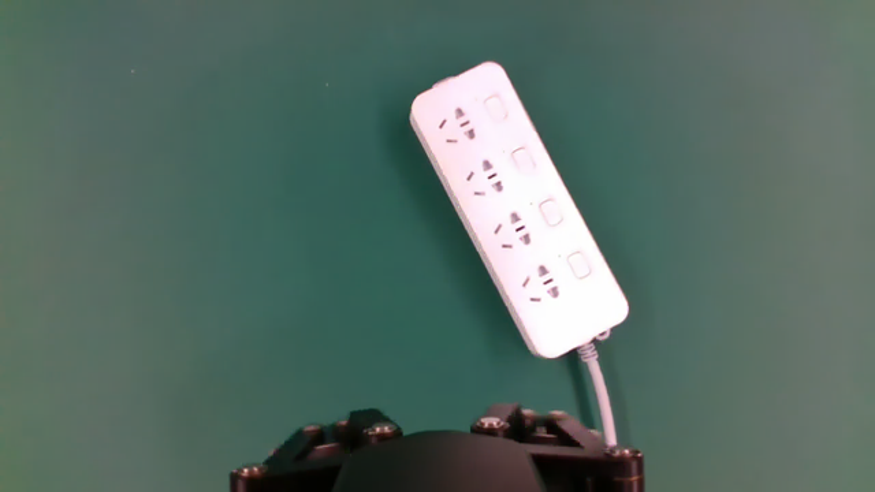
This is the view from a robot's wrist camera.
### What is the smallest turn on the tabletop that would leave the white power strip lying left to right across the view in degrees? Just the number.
62

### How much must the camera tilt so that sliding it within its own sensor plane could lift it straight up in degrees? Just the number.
83

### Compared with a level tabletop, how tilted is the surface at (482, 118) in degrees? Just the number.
2

